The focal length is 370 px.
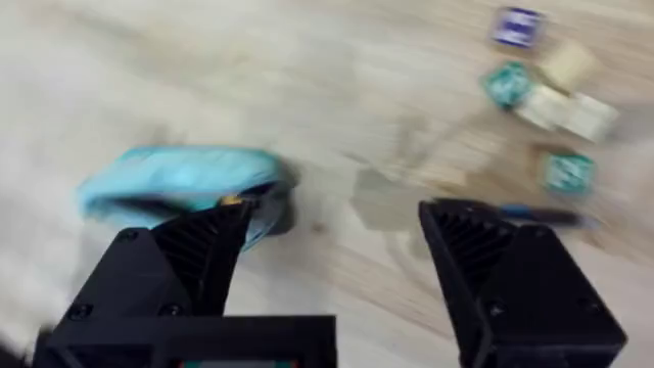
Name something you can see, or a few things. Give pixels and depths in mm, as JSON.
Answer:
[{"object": "bag", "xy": [179, 184], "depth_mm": 360}]

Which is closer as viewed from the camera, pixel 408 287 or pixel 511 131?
pixel 511 131

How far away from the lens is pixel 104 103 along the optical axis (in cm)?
48.8

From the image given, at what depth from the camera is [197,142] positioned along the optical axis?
445 mm

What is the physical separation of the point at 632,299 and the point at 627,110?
159mm

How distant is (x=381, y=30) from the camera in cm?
36.7

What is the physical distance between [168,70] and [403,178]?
31.0cm

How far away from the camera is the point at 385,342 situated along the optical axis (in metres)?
0.39

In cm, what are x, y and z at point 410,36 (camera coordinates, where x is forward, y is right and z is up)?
(35.8, 7.5, 13.7)

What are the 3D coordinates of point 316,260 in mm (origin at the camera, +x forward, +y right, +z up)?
(406, -17, -89)

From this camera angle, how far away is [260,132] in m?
0.42

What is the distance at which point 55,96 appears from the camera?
0.52m

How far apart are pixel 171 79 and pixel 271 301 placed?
29.0 cm

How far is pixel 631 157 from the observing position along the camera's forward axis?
309mm

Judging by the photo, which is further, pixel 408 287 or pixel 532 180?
pixel 408 287

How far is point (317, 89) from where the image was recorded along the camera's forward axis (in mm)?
392

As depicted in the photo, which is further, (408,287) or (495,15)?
(408,287)

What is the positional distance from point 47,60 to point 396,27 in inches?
19.02
